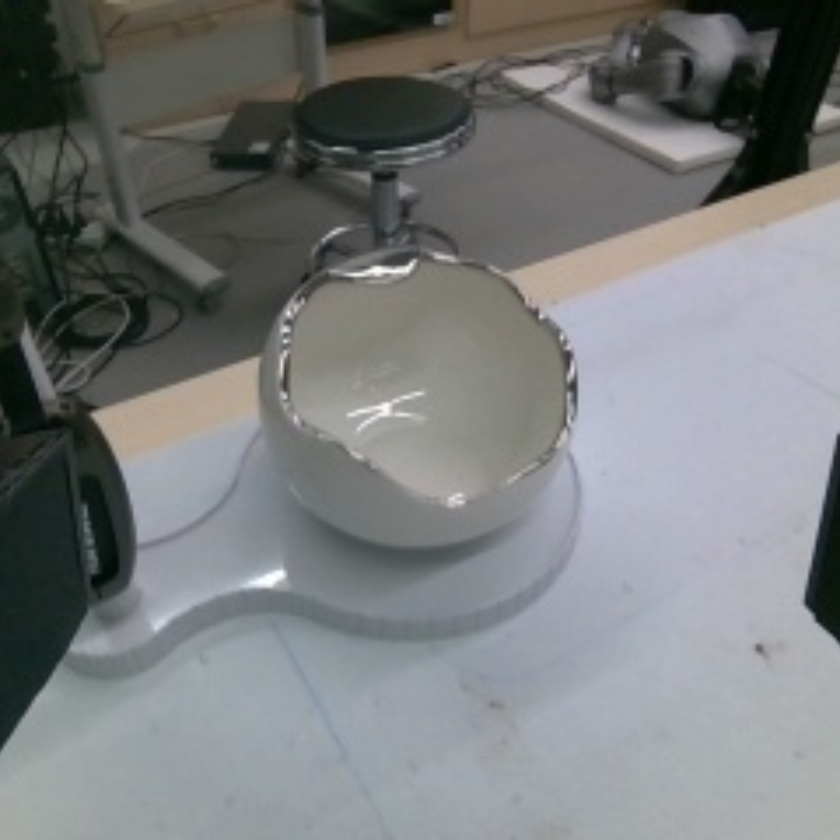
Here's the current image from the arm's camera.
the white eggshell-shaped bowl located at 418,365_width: 13.0 centimeters.
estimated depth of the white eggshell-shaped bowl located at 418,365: 36.7 centimeters.
